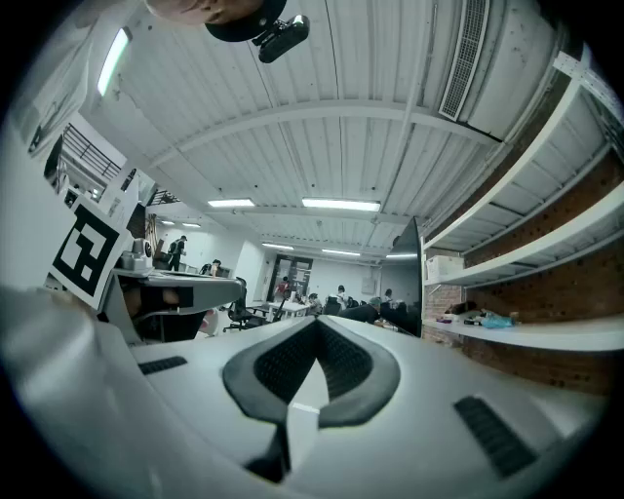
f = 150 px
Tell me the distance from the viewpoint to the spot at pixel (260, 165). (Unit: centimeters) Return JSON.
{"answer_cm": 212.3}
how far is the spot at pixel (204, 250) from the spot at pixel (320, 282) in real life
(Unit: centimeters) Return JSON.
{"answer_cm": 420.7}
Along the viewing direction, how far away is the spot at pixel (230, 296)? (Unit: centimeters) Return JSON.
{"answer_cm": 12.9}
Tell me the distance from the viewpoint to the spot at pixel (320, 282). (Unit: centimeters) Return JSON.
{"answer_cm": 467.1}
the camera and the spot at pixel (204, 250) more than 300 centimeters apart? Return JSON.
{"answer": true}
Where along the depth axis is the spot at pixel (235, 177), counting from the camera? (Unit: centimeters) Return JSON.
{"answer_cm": 248.4}
